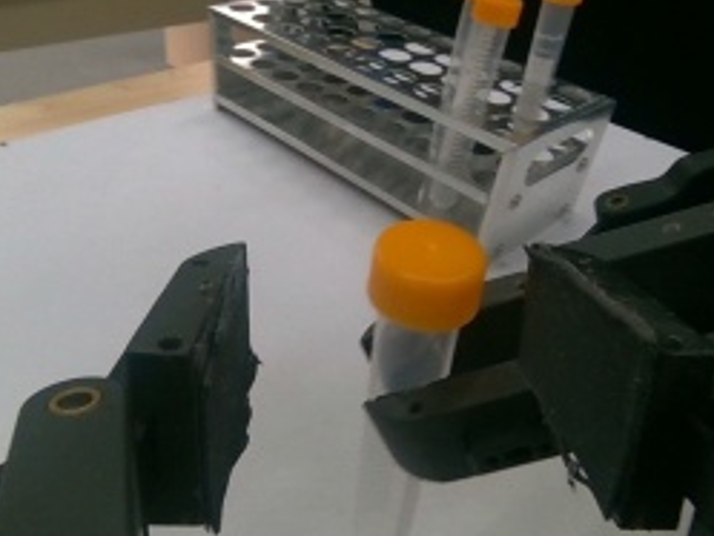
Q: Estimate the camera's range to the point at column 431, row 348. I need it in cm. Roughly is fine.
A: ~13 cm
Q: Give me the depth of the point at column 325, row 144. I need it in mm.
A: ~396 mm
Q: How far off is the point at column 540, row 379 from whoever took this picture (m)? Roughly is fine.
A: ~0.10 m
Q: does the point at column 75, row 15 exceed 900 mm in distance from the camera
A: Yes
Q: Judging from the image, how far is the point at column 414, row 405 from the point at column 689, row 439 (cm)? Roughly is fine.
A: ~6 cm
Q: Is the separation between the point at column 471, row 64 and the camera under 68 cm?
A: Yes
